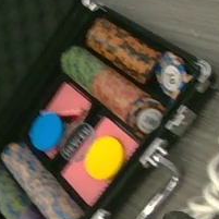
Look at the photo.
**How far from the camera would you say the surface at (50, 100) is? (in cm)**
63.4 centimetres.

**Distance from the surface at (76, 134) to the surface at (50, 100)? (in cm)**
8.2 centimetres.

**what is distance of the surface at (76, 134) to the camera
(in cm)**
57.6 centimetres.

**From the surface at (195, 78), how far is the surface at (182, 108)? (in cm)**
3.2 centimetres.

